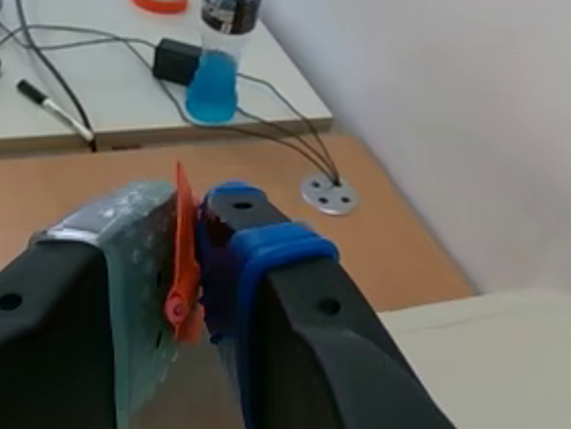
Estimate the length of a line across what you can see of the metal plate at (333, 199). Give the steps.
Physical size ≈ 7.1 cm
Opposite edges: (303, 188), (358, 204)
Size in pixels = √((358 - 303)² + (204 - 188)²) = 57 px
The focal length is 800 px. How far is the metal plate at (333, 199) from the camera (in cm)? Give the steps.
Distance = focal length · physical size / size in pixels = 800 · 7.1 / 57 = 99.6 cm
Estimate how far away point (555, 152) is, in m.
0.80
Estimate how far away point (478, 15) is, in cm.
87.2
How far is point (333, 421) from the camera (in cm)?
7.2
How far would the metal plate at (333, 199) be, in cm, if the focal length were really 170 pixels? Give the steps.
Distance = focal length · physical size / size in pixels = 170 · 7.1 / 57 = 21.2 cm
